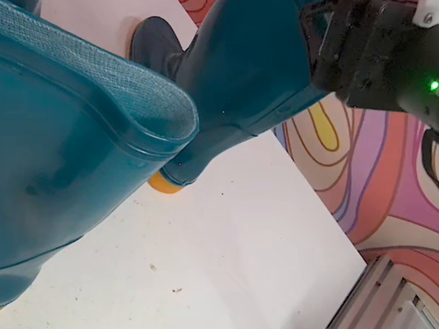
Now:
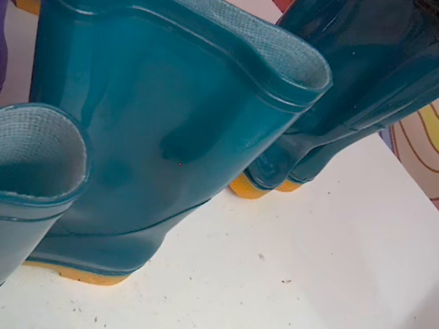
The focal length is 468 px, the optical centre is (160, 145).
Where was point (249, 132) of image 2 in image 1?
[113, 177]
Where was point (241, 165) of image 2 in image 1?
[111, 205]
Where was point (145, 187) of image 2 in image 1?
[9, 226]
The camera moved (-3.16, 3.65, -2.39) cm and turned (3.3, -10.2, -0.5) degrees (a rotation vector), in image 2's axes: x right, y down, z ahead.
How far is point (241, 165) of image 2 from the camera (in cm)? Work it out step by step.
Same point in image 1: (111, 205)
Lens distortion: small, but non-square pixels can throw off triangulation
Estimated depth ≈ 29.8 cm
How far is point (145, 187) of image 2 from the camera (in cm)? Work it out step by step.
Same point in image 1: (9, 226)
Lens distortion: small, but non-square pixels can throw off triangulation
Estimated depth ≈ 32.5 cm
